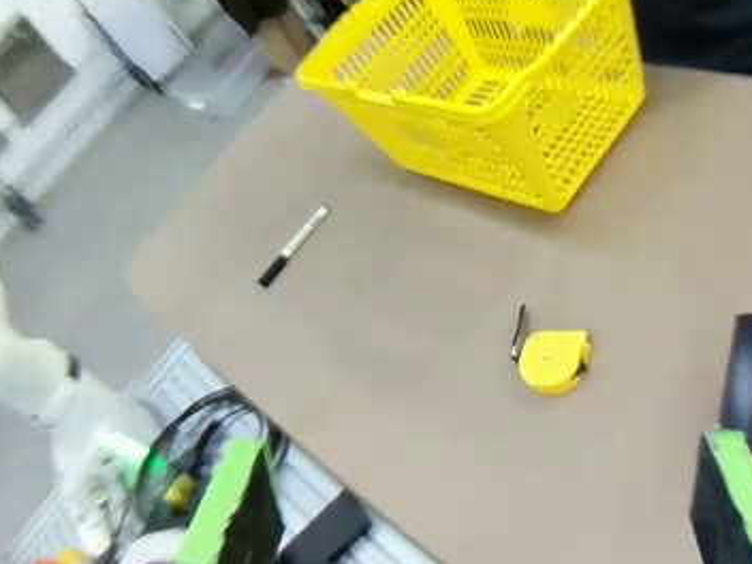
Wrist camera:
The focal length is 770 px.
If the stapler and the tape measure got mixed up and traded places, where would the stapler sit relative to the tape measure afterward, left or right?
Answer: Left.
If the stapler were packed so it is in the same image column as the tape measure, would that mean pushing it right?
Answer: No.
